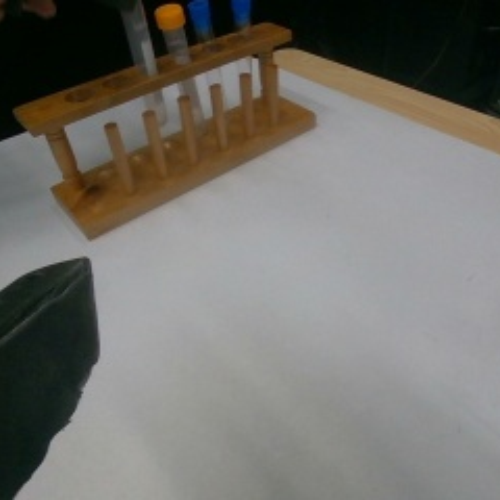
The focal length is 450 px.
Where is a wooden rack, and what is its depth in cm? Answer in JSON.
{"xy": [107, 194], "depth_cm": 35.9}
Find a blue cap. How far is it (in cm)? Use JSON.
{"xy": [205, 28], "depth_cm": 36.8}
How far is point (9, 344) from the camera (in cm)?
6.2
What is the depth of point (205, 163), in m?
0.38
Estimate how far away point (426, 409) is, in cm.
23.5
